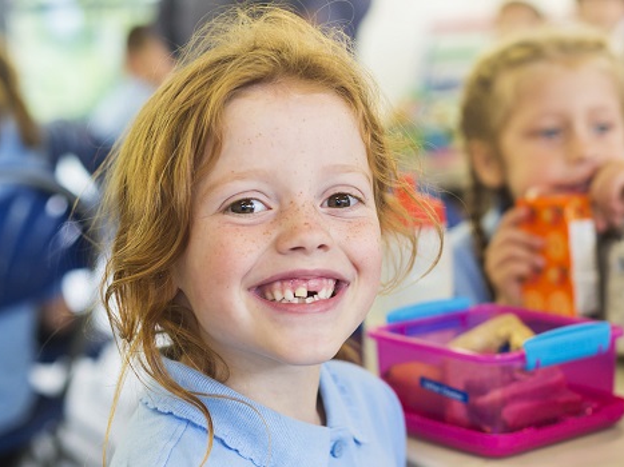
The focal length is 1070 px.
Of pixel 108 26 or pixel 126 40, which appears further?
pixel 108 26

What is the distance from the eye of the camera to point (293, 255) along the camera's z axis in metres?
0.89

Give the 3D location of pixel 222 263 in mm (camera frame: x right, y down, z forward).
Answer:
(-74, 25, 894)

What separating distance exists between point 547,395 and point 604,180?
18.6 inches

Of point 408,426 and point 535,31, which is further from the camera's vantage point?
point 535,31

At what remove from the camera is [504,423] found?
3.47 feet

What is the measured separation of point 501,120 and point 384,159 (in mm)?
707

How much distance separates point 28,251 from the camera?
2.16 metres

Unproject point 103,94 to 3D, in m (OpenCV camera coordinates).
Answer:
(-1.11, -0.74, 5.77)

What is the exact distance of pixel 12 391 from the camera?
219 centimetres

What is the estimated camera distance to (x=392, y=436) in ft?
3.53

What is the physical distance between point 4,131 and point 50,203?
1066 millimetres

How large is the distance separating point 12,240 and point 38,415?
367 mm

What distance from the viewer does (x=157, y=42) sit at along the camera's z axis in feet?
14.4

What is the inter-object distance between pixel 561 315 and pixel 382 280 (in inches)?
8.7

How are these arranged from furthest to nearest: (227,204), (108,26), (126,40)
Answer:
1. (108,26)
2. (126,40)
3. (227,204)

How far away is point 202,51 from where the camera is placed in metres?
1.02

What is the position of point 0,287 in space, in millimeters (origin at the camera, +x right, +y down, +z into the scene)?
(-615, 107, 2154)

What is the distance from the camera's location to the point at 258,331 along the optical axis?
0.89 m

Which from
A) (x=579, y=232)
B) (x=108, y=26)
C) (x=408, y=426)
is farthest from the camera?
(x=108, y=26)

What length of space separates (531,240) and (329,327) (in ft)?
1.85

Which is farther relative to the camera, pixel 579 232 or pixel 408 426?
pixel 579 232

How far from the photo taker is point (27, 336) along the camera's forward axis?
2269mm
